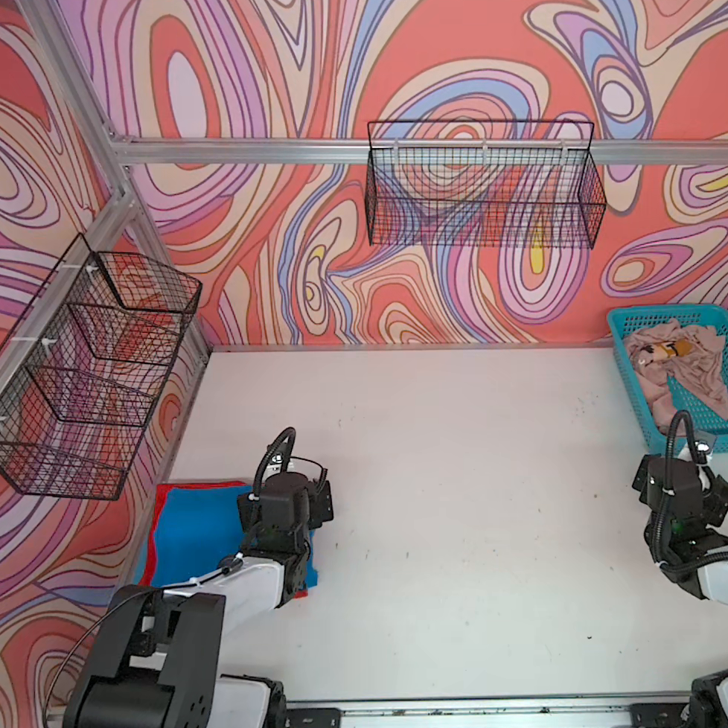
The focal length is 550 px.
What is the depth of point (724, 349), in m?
1.150
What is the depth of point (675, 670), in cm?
80.6
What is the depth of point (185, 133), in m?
0.925
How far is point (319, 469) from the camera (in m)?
0.818
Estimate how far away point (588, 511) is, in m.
0.987
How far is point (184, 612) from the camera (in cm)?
45.9
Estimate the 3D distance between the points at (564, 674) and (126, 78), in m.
1.136
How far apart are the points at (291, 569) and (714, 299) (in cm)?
103.6
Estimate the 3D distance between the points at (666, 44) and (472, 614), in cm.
93.4
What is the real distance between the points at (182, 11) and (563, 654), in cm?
109.9
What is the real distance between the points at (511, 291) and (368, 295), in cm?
31.0
